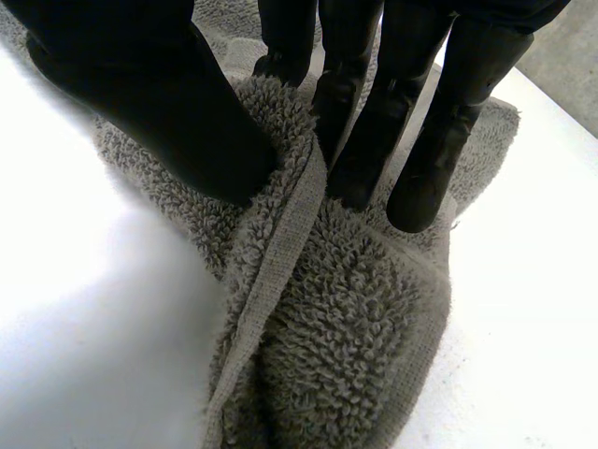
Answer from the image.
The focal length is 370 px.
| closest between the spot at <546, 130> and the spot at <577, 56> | the spot at <546, 130> |
